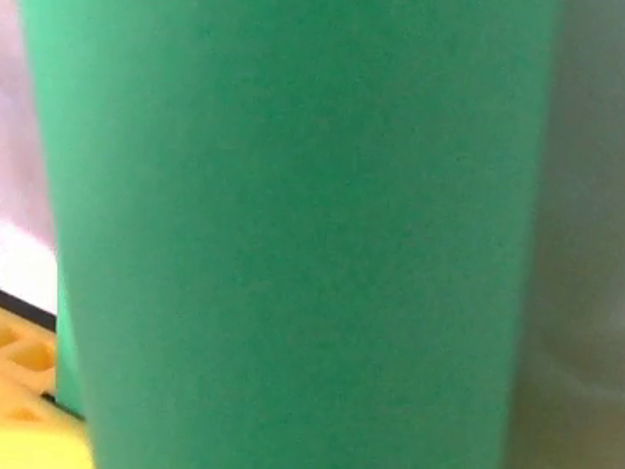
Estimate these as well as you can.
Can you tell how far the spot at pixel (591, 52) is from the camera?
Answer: 7.2 cm.
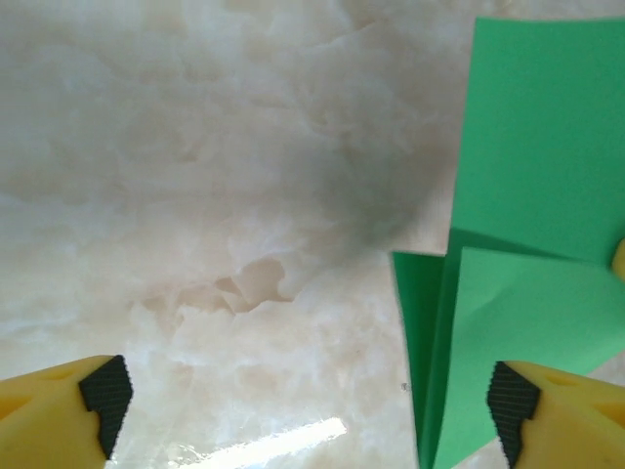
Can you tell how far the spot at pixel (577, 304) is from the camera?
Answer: 14.2 cm.
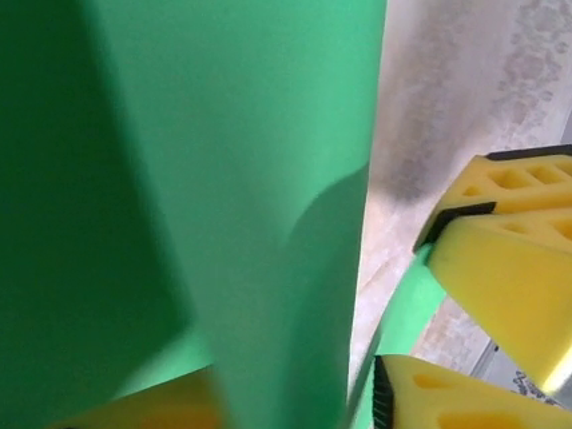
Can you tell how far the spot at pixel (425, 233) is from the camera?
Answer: 12.4 cm.
